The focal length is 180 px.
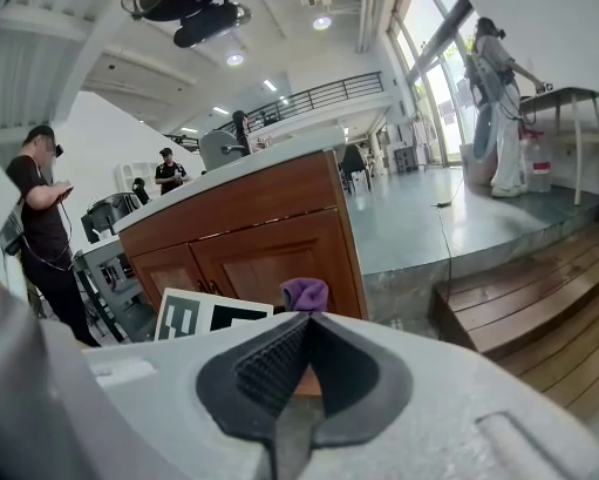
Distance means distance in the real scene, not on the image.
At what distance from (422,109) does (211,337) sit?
569.4 centimetres

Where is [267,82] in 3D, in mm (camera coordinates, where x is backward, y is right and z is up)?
(-4732, -1183, 5334)

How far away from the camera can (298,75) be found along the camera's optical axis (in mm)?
4556

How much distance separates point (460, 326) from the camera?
16.32 inches

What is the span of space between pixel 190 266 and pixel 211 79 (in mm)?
6952

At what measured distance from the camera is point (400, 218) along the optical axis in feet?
3.938

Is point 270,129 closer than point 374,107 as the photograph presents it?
No

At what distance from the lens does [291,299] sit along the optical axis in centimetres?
25.3

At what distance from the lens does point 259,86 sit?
4.770m

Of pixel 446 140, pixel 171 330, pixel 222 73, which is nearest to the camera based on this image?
pixel 171 330

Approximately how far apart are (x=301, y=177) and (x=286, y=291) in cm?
16.2

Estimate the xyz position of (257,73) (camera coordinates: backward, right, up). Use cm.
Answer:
(-439.0, -150.9, 545.3)

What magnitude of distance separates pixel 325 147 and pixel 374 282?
2.108 feet

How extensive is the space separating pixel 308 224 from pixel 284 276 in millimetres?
102

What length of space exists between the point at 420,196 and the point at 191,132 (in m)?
7.180

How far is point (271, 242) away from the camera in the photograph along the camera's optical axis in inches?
10.37

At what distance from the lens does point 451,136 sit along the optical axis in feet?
9.019

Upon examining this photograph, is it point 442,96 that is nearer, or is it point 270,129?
point 442,96

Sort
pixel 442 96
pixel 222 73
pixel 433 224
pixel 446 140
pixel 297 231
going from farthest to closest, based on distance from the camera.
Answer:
pixel 222 73 > pixel 446 140 > pixel 442 96 > pixel 433 224 > pixel 297 231

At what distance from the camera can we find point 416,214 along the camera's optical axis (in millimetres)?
1181

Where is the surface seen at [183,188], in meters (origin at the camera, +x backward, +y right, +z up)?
(-0.272, -0.202, 0.085)

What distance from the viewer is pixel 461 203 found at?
3.488ft

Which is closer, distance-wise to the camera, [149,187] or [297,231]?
[297,231]
